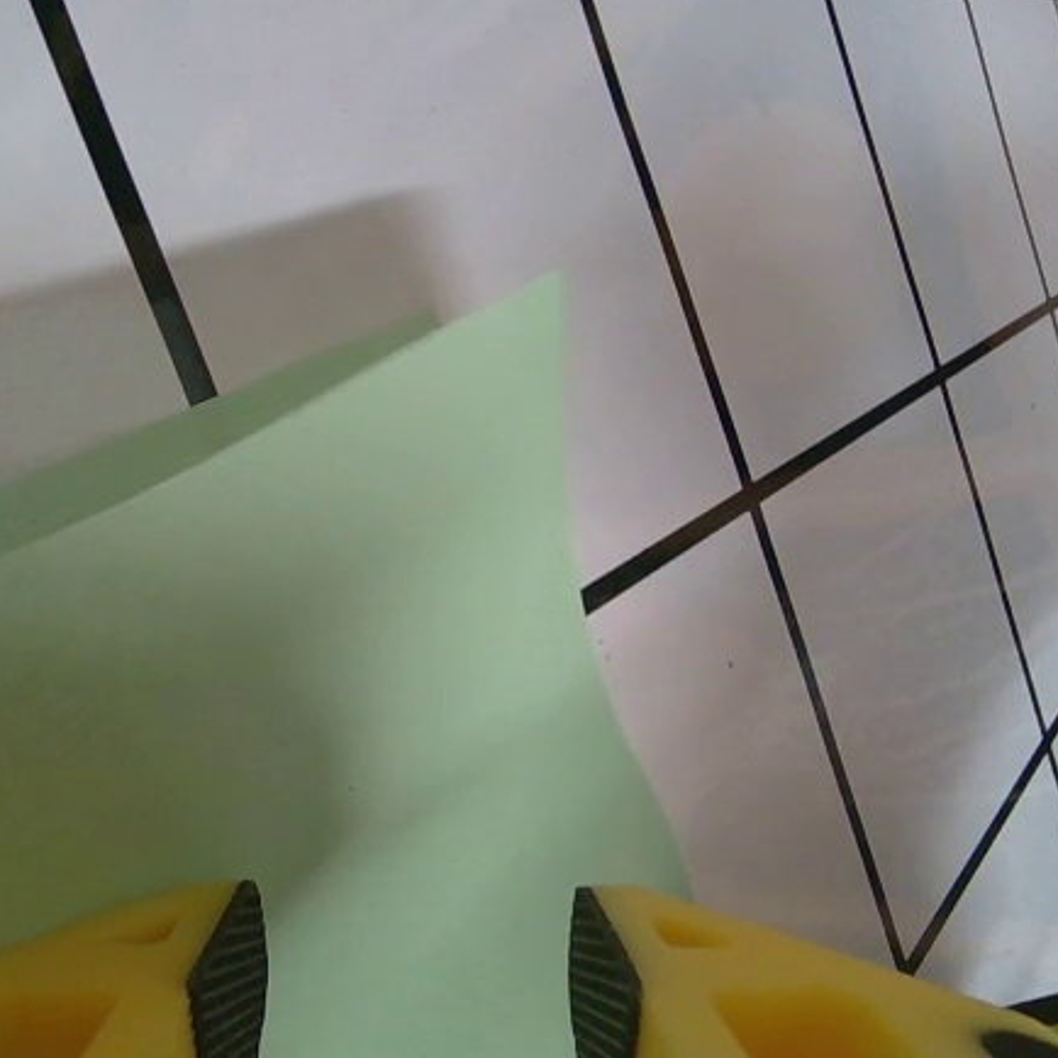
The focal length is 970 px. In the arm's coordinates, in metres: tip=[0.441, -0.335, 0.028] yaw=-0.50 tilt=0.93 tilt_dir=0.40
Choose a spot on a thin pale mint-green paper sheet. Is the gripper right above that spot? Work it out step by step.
Thin pale mint-green paper sheet: at (269, 642)
Spot straight below the gripper: (321, 910)
Offset right in the image: about -0.009 m
Offset up in the image: about 0.029 m
Image right, in the arm's axes = (cos(yaw), sin(yaw)) = (cos(-0.50), sin(-0.50)) = (0.878, -0.479)
Image up, in the arm's axes = (-sin(yaw), cos(yaw)) = (0.479, 0.878)
Move = offset right * image right + offset up * image up = -0.009 * (0.878, -0.479) + 0.029 * (0.479, 0.878) = (0.006, 0.030) m
New position = tip + move = (0.441, -0.335) + (0.006, 0.030) = (0.447, -0.305) m
Length of the move = sqrt(0.006^2 + 0.030^2) = 0.031 m
Lined up (within 0.02 m)? 0.031 >= 0.02, so no
